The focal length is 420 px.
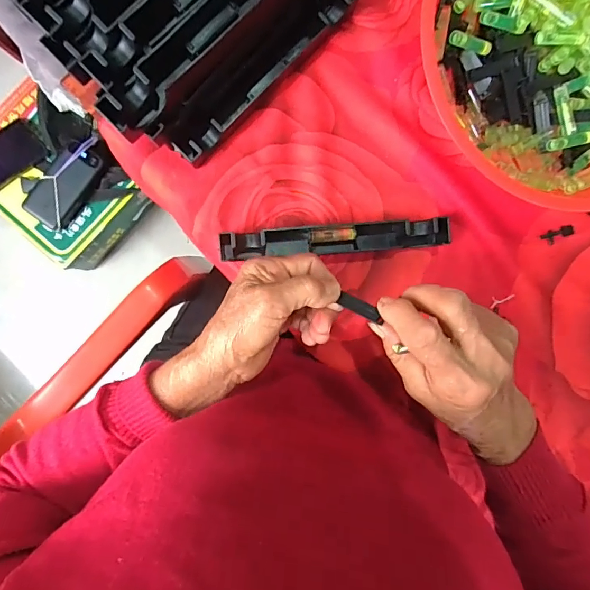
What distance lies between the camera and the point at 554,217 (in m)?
0.394

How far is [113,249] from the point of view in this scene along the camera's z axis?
88.9cm

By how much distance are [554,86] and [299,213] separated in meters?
0.240

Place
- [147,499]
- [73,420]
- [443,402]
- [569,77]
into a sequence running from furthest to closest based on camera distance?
[569,77], [73,420], [443,402], [147,499]

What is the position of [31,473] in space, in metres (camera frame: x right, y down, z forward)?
(-0.180, 0.122, 0.285)

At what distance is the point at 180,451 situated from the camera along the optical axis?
0.750 feet

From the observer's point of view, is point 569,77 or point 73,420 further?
point 569,77

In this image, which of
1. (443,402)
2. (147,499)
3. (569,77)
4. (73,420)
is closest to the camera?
(147,499)

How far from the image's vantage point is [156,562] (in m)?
0.179

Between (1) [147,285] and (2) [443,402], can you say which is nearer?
(2) [443,402]

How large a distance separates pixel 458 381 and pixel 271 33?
11.83 inches

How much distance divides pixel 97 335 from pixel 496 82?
0.417m

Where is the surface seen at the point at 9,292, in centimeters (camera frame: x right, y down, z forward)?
(-73.1, -0.7, 106.8)

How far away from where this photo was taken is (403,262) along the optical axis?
0.383m

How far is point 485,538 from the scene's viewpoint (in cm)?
24.1

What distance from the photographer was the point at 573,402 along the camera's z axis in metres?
0.405

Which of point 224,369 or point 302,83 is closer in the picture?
point 224,369

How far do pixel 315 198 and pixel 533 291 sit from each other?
22.1 centimetres

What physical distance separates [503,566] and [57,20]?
1.404ft

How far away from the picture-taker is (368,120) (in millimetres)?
371

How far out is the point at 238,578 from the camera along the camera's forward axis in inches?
6.69

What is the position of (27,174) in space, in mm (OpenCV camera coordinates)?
(-487, -219, 759)

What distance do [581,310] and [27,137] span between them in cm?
88.7
